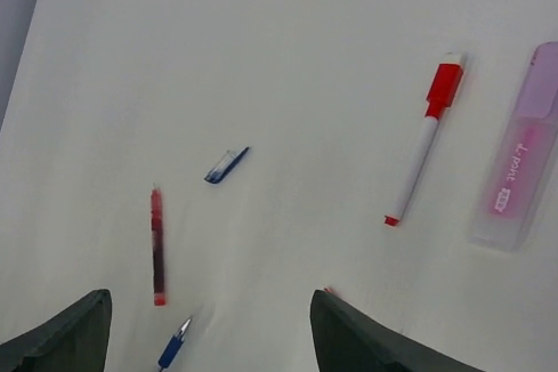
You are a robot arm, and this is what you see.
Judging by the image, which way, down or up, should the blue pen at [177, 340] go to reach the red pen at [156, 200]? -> up
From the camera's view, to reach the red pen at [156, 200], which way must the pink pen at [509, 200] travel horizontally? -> left
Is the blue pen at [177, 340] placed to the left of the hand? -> yes
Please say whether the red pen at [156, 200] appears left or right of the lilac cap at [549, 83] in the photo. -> left
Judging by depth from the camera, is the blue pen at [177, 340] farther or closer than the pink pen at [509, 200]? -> farther
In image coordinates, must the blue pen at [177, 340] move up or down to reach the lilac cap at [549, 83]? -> up
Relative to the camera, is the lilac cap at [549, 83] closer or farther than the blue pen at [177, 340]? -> closer
